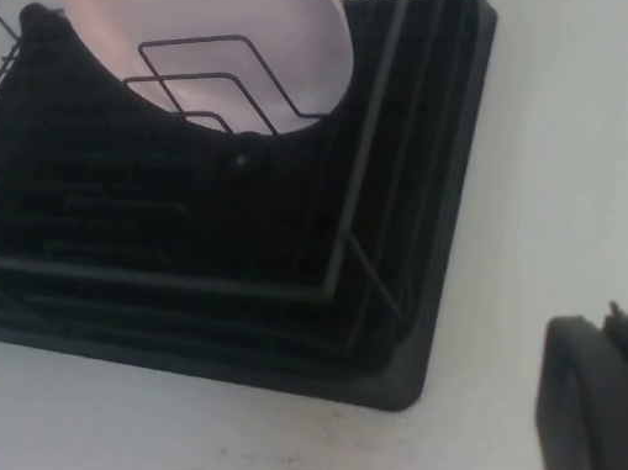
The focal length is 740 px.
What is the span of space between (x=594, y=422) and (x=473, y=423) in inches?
12.82

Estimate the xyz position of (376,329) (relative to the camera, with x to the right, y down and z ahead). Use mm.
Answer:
(34, 51, 403)

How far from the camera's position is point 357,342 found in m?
0.41

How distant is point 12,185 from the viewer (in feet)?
1.98

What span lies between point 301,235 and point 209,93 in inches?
4.80

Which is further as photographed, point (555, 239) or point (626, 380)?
point (555, 239)

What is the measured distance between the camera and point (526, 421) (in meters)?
0.39

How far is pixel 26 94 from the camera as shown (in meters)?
0.67

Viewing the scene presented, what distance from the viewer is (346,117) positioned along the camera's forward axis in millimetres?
519

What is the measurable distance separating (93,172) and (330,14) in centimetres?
25.0

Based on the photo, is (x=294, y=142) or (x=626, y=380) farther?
(x=294, y=142)

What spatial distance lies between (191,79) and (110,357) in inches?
7.63

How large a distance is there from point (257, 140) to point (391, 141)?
10.7 centimetres

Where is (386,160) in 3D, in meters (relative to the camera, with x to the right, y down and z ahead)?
(0.046, -0.047, 0.473)

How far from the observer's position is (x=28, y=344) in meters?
0.53

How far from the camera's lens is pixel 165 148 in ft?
1.86

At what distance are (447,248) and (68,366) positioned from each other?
0.27m

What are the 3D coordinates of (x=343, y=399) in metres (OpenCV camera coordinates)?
(0.017, 0.092, 0.420)

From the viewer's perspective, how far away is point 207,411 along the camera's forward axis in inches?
17.79

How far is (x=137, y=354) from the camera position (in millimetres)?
474

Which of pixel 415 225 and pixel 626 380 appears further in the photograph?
pixel 415 225
